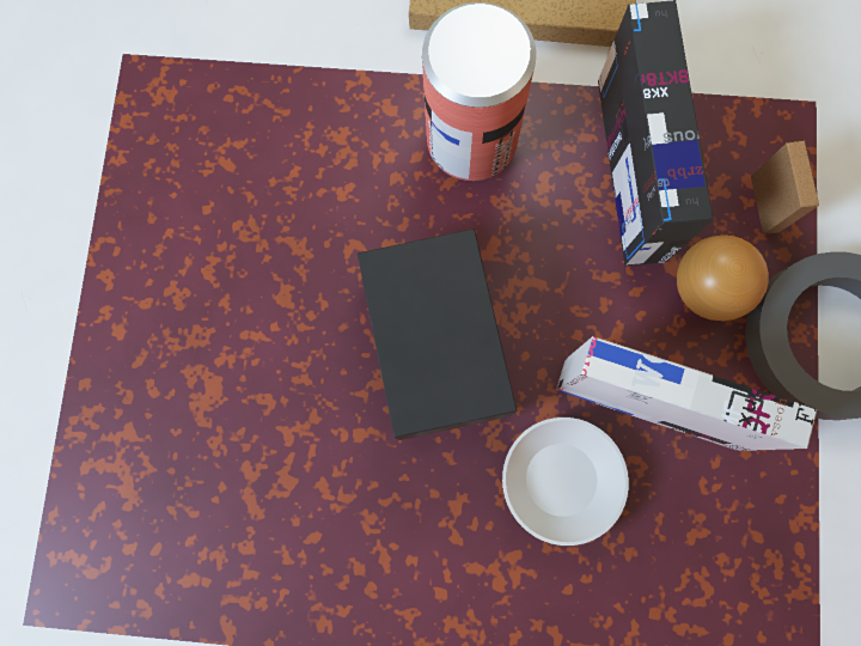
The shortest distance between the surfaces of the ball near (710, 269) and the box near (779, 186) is 3 centimetres.
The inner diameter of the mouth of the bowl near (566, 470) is 8 centimetres.
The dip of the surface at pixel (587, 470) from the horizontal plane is 1 deg.
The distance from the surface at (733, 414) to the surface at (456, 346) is 16 centimetres.
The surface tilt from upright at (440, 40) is 90 deg.
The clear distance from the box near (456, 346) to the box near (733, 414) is 4 centimetres.
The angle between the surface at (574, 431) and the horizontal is 47 deg.
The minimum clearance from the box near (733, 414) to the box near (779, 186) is 13 centimetres.
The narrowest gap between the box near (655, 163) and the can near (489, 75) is 6 centimetres.
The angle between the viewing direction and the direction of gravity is 11 deg.
